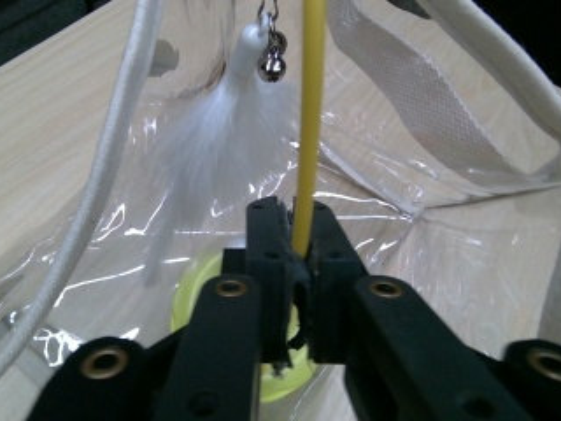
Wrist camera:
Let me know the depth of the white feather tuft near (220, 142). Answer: Depth: 306 mm.
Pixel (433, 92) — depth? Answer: I'd estimate 148 mm.
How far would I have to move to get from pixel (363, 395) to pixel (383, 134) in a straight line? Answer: About 296 mm.
